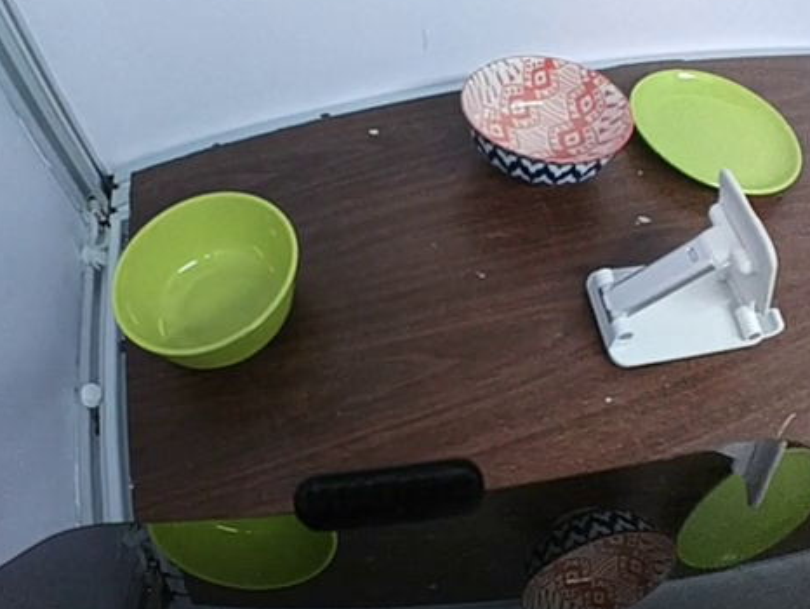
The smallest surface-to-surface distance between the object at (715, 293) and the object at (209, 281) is 0.169 m.
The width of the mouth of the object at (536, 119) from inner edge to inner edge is 0.111 m.
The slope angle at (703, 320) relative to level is 4 deg.
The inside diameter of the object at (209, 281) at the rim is 0.106 m.
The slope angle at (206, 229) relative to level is 62 deg.
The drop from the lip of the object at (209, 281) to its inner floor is 0.038 m.
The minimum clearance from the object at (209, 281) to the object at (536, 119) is 0.125 m.
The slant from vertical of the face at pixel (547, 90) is 21 deg.
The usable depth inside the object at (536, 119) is 0.046 m.
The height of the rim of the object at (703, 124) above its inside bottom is 0.013 m.
